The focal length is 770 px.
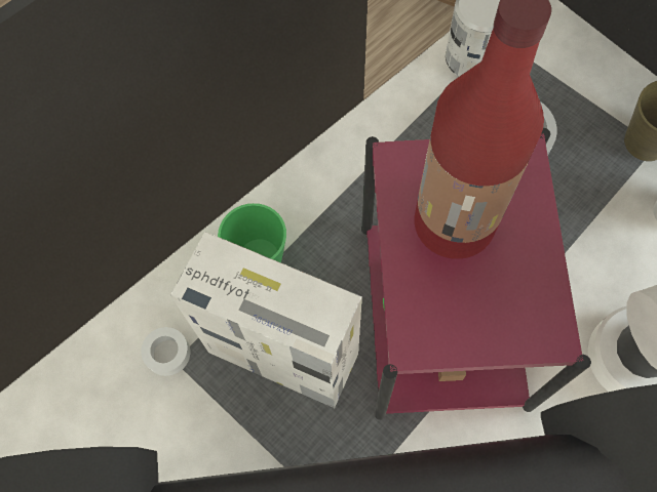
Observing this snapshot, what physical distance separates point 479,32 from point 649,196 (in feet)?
0.968

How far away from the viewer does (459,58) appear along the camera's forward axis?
0.995 meters

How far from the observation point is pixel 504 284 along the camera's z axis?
69.3cm

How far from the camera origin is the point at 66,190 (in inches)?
49.59

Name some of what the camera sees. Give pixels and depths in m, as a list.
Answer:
- bottle (482,136): 0.517 m
- box (270,318): 0.688 m
- cup (256,230): 0.927 m

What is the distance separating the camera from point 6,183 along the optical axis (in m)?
1.144

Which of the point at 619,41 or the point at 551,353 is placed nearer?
the point at 551,353

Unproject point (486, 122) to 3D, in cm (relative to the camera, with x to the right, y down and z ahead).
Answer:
(10.4, -8.2, 50.8)

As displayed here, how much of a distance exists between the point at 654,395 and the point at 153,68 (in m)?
0.940

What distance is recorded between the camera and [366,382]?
2.890 feet

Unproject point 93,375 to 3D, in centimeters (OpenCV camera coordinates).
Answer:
(-27.2, 15.0, 89.2)

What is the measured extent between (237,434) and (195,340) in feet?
0.394

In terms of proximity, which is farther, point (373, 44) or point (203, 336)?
point (373, 44)

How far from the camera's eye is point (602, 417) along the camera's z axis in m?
0.467

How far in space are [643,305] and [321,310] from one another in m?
0.308

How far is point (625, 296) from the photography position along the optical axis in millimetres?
915

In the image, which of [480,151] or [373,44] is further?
[373,44]

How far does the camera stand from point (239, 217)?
0.895 m
